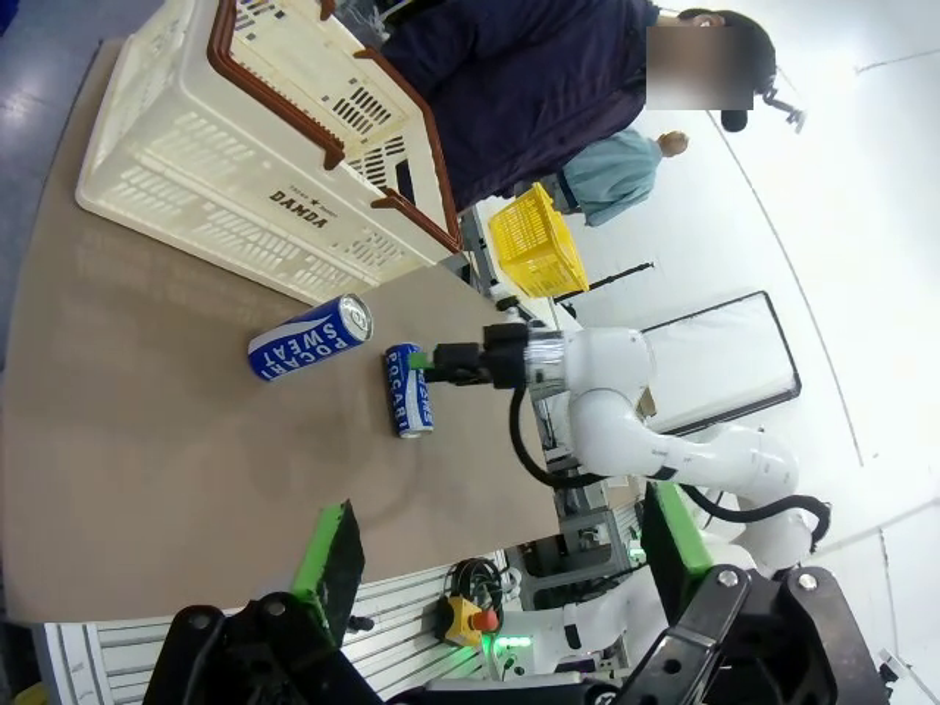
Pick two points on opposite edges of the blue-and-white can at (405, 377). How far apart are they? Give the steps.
Physical size ≈ 14.0 cm
Edges: (400, 343), (415, 436)
Apparent size = sqrt((415 - 400)^2 + (436 - 343)^2) = 94 px
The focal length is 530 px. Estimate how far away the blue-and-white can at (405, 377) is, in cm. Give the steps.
Depth = focal length * physical size / apparent size = 530 * 14.0 / 94 = 78.9 cm
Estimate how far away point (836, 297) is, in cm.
377.6
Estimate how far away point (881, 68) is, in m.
3.559
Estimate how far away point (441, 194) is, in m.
0.640
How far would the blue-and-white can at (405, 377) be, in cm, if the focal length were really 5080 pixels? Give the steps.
Depth = focal length * physical size / apparent size = 5080 * 14.0 / 94 = 756.6 cm
